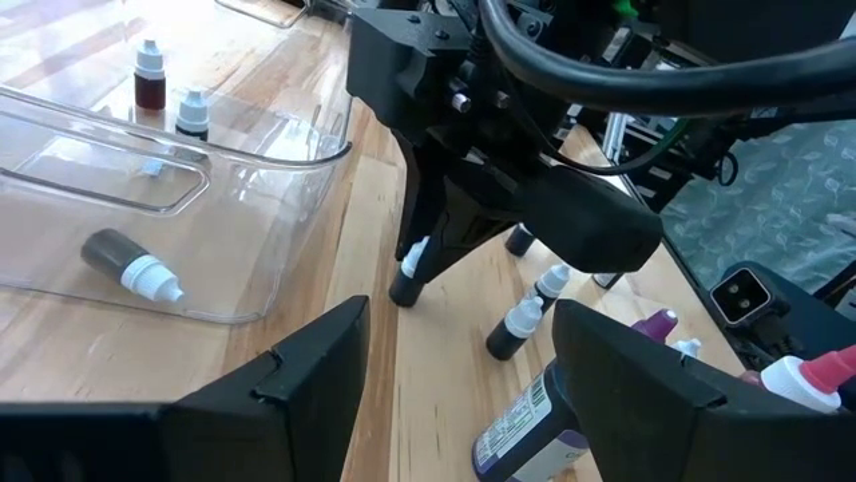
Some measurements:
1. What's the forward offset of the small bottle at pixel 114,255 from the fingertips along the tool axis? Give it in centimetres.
8.4 centimetres.
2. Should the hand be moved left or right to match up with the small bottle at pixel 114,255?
Left.
